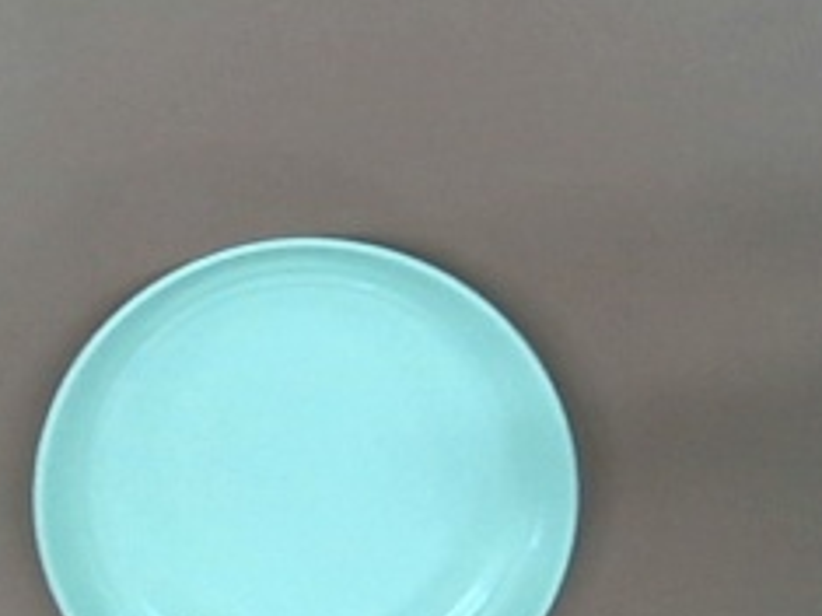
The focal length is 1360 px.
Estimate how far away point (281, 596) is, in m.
0.524
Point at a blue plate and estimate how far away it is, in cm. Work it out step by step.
Pixel: (309, 474)
Edges: (36, 495), (575, 495)
Size in pixels = 575 - 36 = 539 px
True size ≈ 19.8 cm
Depth = focal length · true size / size in pixels = 1360 · 19.8 / 539 = 50.0 cm
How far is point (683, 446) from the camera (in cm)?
51.9
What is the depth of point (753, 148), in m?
0.496
